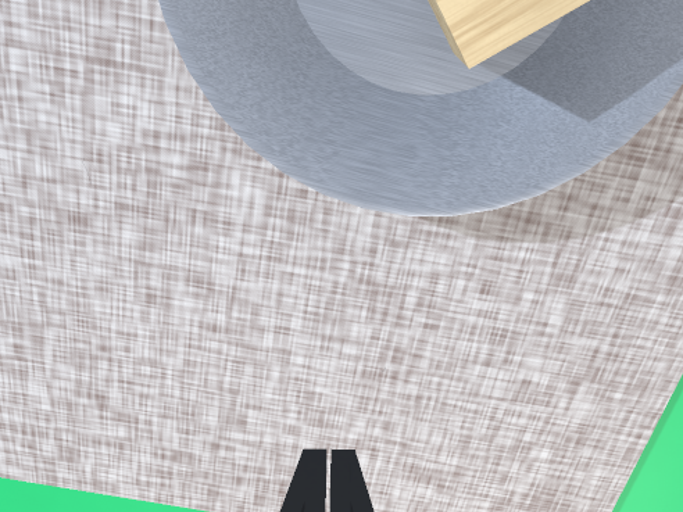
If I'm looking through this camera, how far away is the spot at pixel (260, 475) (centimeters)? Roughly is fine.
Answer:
About 26 centimeters.
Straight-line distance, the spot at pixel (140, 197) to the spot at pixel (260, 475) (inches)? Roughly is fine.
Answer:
About 5 inches.
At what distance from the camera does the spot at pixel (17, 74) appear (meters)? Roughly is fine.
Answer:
About 0.19 meters.
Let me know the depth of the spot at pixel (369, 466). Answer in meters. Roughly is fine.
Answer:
About 0.25 meters.
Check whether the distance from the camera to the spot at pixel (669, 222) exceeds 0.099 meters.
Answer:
Yes.
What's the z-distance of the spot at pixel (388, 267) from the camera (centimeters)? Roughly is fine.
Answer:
About 21 centimeters.
